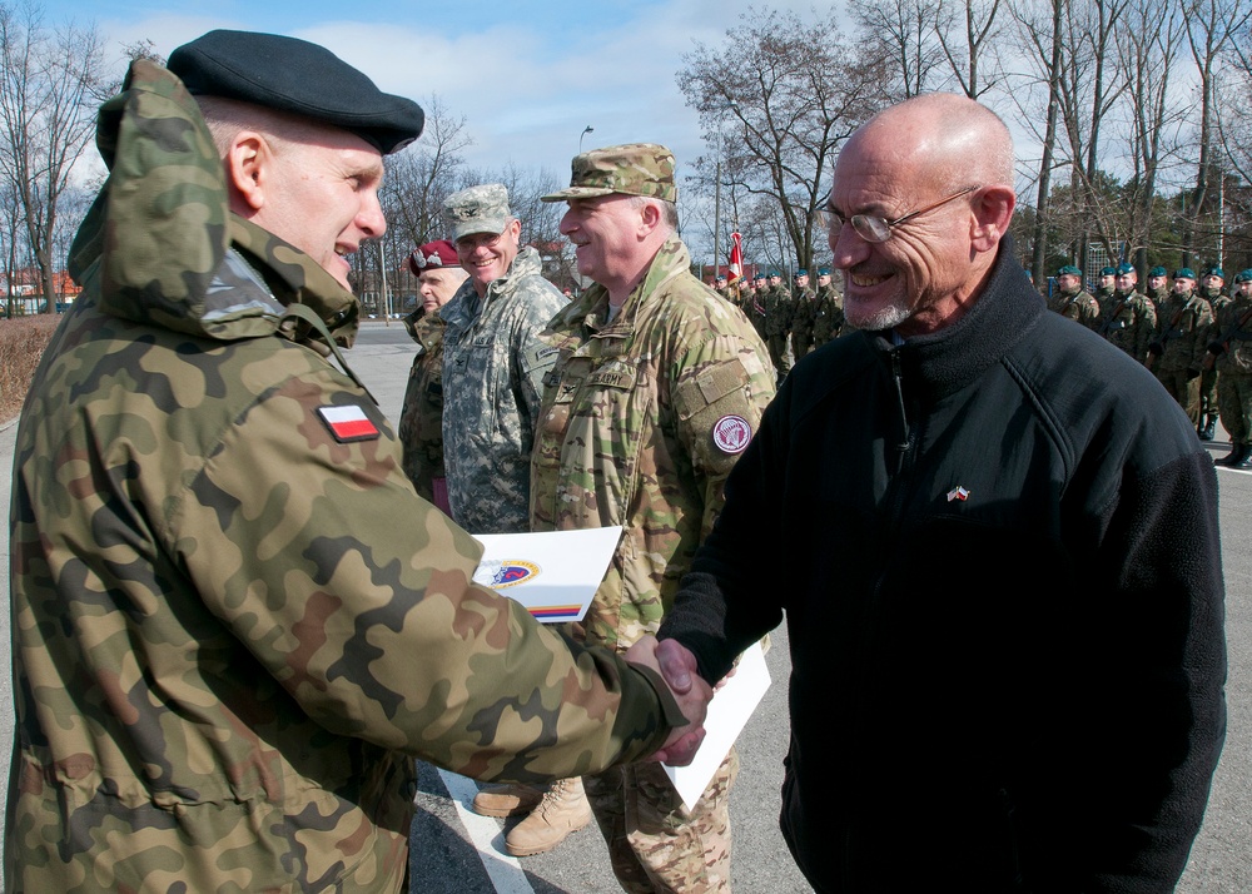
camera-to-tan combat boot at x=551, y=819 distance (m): 2.55
